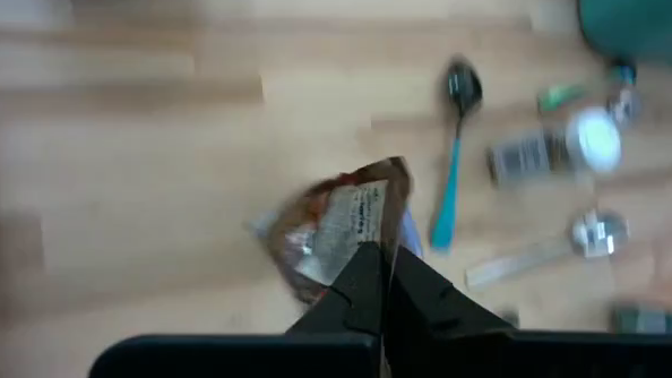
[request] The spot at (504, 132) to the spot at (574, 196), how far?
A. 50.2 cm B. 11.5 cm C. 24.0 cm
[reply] B
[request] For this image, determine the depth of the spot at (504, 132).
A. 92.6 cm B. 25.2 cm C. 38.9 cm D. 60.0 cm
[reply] C
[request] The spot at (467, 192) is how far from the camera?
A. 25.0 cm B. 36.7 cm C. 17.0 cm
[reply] B
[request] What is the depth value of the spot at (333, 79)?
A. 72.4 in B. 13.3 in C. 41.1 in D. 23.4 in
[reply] B
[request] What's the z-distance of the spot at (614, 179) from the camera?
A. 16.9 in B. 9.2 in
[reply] A
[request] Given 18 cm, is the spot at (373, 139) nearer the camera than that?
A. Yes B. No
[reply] B
